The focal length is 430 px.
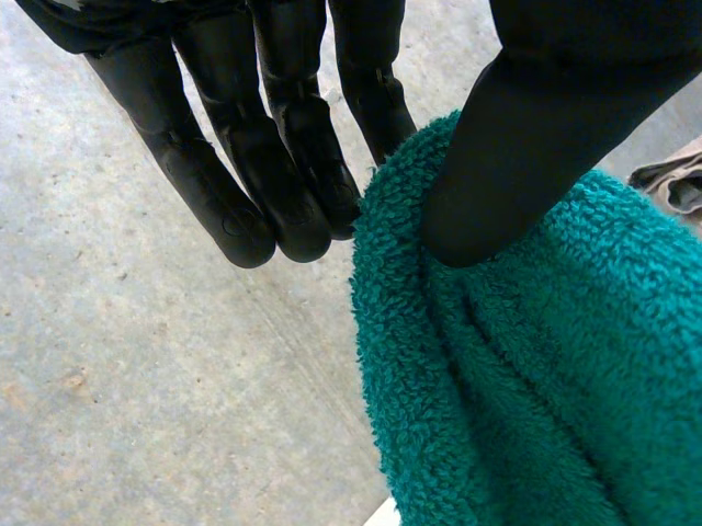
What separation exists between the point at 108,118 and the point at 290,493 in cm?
58.7

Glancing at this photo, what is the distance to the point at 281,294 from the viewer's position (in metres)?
0.649

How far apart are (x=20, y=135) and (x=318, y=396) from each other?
534mm

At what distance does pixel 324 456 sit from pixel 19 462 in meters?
0.374

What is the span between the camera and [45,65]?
22.77 inches

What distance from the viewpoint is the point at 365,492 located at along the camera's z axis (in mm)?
645

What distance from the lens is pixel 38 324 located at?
526 mm

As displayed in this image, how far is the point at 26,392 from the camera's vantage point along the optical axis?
20.03 inches

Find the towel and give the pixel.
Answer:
[527,382]

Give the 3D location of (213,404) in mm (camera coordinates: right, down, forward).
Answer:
(-190, 190, 587)

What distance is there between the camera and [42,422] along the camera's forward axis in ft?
1.674

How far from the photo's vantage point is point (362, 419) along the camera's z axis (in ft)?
2.182

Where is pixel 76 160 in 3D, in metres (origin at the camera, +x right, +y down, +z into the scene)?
(-0.371, -0.143, 0.575)

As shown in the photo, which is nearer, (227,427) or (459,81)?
(227,427)

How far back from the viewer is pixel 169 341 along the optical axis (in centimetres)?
58.0

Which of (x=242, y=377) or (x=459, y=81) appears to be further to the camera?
(x=459, y=81)

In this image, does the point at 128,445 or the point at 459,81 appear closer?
the point at 128,445

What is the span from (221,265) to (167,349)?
0.135 metres
